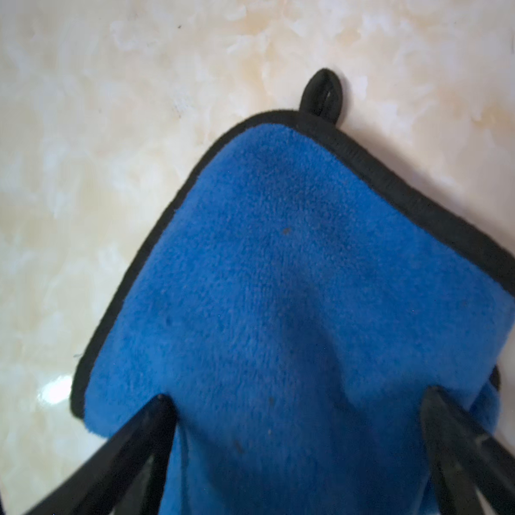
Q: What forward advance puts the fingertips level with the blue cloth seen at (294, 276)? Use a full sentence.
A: The gripper's remaining advance to be level with the blue cloth seen at (294, 276) is 0.025m.
